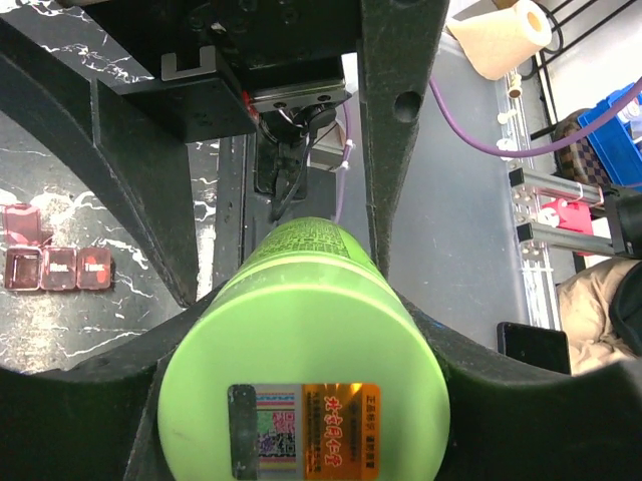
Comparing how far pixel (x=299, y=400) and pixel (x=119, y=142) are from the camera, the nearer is pixel (x=299, y=400).
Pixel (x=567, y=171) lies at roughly 106.6 centimetres from the camera.
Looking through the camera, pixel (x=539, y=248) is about 72.1 centimetres away.
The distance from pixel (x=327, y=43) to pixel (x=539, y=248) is 72.8 centimetres.
